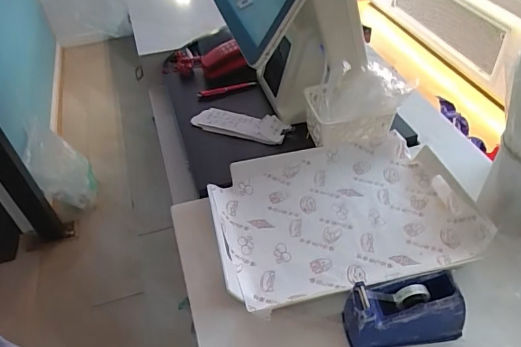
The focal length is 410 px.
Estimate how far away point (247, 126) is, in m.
0.777
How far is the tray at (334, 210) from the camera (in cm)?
63.2
